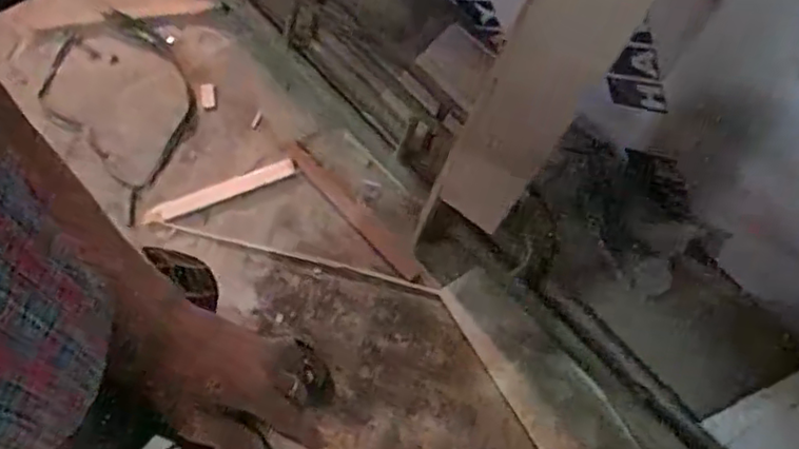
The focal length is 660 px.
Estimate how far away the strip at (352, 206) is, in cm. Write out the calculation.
Opposite edges: (290, 145), (421, 276)
Physical span ~ 40.2 cm
Span in the image = sqrt((421 - 290)**2 + (276 - 145)**2) = 185 px
Depth = focal length * physical span / span in the image = 660 * 40.2 / 185 = 143.4 cm
